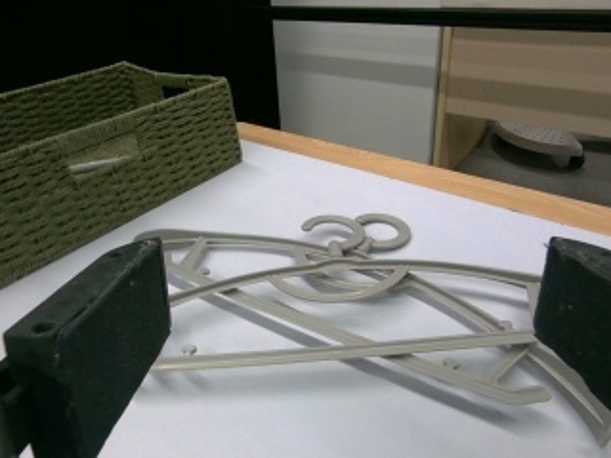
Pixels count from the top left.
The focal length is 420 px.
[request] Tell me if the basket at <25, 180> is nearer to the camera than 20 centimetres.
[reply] Nope.
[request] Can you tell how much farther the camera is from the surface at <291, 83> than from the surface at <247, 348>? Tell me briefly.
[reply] 149.6 centimetres more distance.
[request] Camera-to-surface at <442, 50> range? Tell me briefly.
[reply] Looks like 139.9 centimetres.
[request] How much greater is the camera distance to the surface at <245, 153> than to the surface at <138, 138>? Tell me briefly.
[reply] Around 15.9 centimetres deeper.
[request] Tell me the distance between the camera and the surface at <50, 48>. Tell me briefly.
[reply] Close to 100.3 centimetres.
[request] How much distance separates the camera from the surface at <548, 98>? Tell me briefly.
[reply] The depth is 128.5 centimetres.
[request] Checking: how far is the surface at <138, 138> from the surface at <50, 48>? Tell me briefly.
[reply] Just about 75.1 centimetres.
